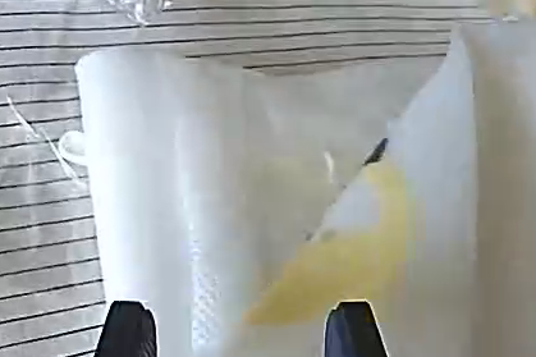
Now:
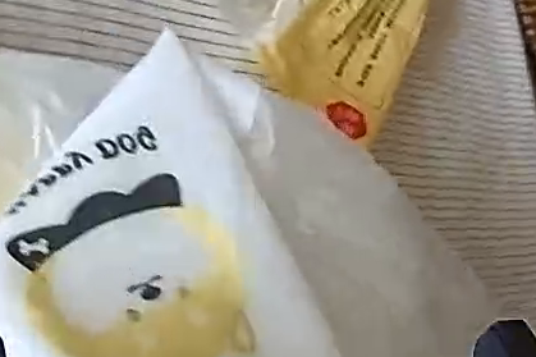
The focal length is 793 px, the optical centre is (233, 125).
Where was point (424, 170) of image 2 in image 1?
out of view
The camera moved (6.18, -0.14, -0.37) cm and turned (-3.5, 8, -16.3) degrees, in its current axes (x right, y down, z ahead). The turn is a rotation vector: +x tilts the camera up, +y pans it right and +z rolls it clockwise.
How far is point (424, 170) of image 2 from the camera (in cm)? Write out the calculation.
Match in image 1: out of view, so can't triangulate
Depth by eye ≈ 34.5 cm
